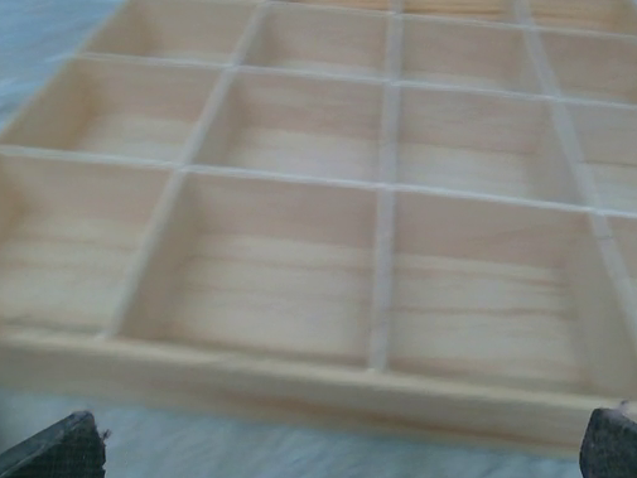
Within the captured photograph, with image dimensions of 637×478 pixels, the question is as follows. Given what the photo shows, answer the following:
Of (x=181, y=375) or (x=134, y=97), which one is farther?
(x=134, y=97)

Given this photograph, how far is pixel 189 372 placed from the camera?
0.19 metres

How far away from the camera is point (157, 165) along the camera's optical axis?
0.27m

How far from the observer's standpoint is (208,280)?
0.27 metres

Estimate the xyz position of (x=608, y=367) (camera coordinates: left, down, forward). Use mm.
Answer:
(-132, 58, 217)

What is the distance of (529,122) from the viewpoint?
337 millimetres

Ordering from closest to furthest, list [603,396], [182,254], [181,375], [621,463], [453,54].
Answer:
[621,463], [181,375], [603,396], [182,254], [453,54]

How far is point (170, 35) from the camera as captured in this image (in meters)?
0.43

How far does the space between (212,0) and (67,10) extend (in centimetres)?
20.0

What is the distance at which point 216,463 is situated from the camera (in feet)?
0.69

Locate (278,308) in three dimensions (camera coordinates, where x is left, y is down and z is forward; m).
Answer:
(0.021, 0.036, 0.256)

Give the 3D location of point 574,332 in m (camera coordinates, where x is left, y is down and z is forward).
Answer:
(-0.131, 0.048, 0.246)

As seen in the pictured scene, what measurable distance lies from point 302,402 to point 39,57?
41.1 centimetres

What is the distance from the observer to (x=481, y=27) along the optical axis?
1.296ft

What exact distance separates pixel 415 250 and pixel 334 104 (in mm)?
128

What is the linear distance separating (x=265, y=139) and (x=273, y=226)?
97 mm

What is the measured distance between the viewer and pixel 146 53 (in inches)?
16.70

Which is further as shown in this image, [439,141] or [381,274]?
[439,141]

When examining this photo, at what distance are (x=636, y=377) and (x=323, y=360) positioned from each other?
0.446ft

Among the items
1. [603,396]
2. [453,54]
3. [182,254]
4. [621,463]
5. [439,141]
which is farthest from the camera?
[453,54]

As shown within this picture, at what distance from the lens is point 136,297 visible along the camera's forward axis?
218 mm

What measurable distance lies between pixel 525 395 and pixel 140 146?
0.951 ft

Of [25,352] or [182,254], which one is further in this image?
[182,254]
